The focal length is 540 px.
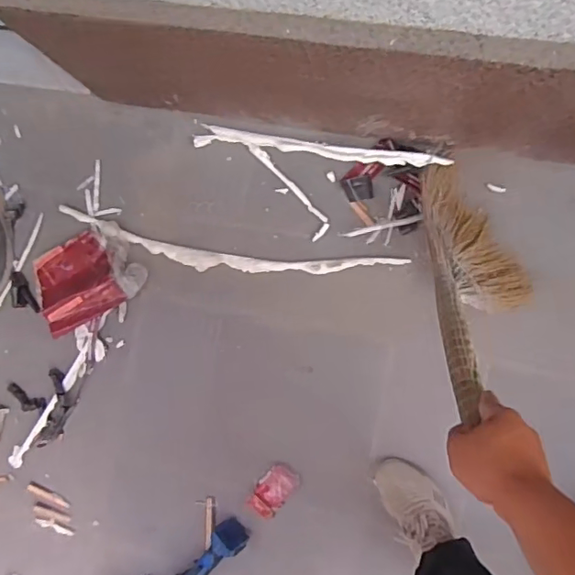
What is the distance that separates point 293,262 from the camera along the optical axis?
1223 millimetres

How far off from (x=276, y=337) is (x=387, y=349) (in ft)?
0.806

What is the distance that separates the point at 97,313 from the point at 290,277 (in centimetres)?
46.2

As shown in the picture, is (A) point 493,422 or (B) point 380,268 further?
(B) point 380,268

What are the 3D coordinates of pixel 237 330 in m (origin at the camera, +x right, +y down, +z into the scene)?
(-0.118, 0.098, 1.249)

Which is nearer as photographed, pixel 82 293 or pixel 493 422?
pixel 493 422

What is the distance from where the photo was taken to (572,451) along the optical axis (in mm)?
1207

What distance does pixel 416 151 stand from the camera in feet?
3.773

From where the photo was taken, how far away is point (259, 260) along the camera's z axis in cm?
123.1

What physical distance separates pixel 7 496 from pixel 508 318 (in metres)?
1.226

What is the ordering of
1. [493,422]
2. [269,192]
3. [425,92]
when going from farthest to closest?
1. [269,192]
2. [425,92]
3. [493,422]

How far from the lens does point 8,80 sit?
51.46 inches

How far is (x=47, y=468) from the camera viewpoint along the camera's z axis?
1268 millimetres

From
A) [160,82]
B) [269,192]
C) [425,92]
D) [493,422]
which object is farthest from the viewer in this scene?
[269,192]

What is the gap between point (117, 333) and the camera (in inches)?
50.41

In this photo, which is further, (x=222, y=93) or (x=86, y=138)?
(x=86, y=138)

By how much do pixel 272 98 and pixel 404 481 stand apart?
823 mm

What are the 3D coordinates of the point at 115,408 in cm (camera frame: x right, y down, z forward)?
(-41.1, 28.6, 128.1)

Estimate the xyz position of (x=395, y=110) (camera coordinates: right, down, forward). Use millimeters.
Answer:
(197, -325, 987)

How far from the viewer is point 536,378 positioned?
1.221 metres

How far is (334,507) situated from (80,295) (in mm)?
744

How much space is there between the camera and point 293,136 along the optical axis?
1.208 m

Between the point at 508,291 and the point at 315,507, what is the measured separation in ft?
2.019
